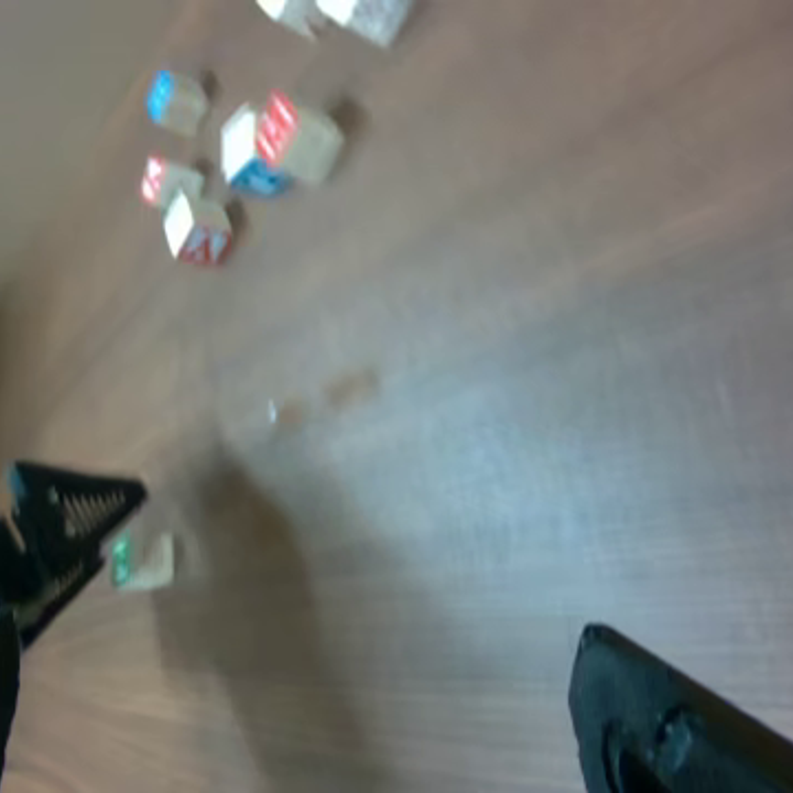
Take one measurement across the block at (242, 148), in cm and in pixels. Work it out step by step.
Actual size: about 4.4 cm
Edge pixels: (229, 122), (265, 195)
Size in the image = sqrt((265 - 229)^2 + (195 - 122)^2) = 81 px
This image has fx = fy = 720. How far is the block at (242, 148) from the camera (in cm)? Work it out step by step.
Distance from the camera = focal length * actual size / size in the image = 720 * 4.4 / 81 = 39.1 cm
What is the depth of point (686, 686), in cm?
7.3
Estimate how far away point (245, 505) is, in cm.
39.2
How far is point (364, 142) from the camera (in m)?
0.338
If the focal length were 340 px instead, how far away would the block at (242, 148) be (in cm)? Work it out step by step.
Distance from the camera = focal length * actual size / size in the image = 340 * 4.4 / 81 = 18.5 cm
